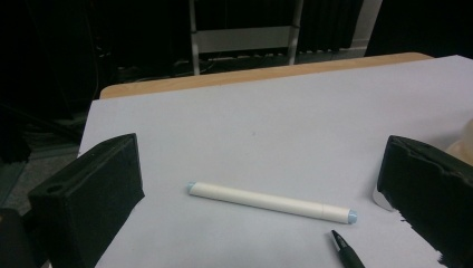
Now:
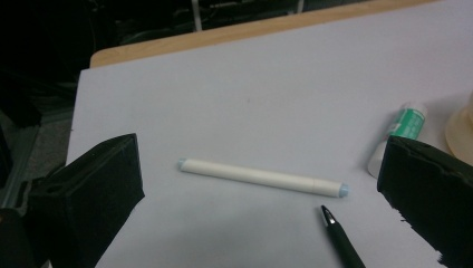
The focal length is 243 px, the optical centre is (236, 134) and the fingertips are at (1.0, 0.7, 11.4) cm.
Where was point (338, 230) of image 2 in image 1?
[350, 253]
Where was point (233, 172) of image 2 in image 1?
[242, 196]
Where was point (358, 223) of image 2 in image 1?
[369, 249]
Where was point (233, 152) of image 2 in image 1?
[241, 178]
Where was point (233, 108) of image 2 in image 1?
[239, 140]
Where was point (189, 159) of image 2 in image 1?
[198, 182]
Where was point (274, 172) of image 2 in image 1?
[283, 197]
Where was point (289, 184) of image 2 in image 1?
[298, 209]
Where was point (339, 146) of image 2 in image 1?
[343, 177]
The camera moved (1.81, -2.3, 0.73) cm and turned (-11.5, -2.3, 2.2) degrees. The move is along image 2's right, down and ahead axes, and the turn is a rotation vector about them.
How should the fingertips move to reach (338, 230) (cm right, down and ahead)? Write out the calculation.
Match in image 1: (350, 253)
Lens distortion: small
With the camera's turn undone = (350, 253) rotated by (11.5, 2.3, -2.2) degrees = (357, 195)
Parallax in y = 195 - 230 = -35 px
Pixels from centre = 195 - 134 = 61 px
Depth = (focal length × move down - pixels from centre × move ahead) / parallax = (243 × (-2.3) - 61 × 0.73) / (-35) = (-558.9 - 44.53) / (-35) = -603.43 / (-35) = 17.2 cm
Right of the camera = (x - centre x) × depth / focal length = (338 - 236) × 17.2 / 243 = 7.2 cm
Down from the camera = (y - centre y) × depth / focal length = (230 - 134) × 17.2 / 243 = 6.8 cm
Offset = (right, down, depth) - fingertips = (7.2, 6.8, 17.2) - (1.0, 0.7, 11.4) = (6.2, 6.1, 5.8) cm
Between the fingers? no
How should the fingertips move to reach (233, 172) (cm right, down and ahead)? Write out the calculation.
Match in image 1: (242, 196)
Lens distortion: small
With the camera's turn undone = (242, 196) rotated by (11.5, 2.3, -2.2) degrees = (253, 146)
Parallax in y = 146 - 172 = -26 px
Pixels from centre = 146 - 134 = 12 px
Depth = (focal length × move down - pixels from centre × move ahead) / parallax = (243 × (-2.3) - 12 × 0.73) / (-26) = (-558.9 - 8.76) / (-26) = -567.66 / (-26) = 21.8 cm
Right of the camera = (x - centre x) × depth / focal length = (233 - 236) × 21.8 / 243 = -0.3 cm
Down from the camera = (y - centre y) × depth / focal length = (172 - 134) × 21.8 / 243 = 3.4 cm
Offset = (right, down, depth) - fingertips = (-0.3, 3.4, 21.8) - (1.0, 0.7, 11.4) = (-1.3, 2.7, 10.4) cm
Between the fingers? no
